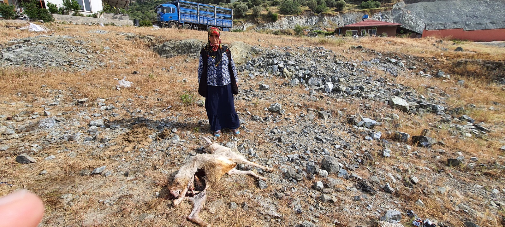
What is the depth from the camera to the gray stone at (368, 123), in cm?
382.6
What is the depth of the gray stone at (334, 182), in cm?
238.9
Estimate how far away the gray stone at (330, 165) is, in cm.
261.1
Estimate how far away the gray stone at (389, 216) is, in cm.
196.4
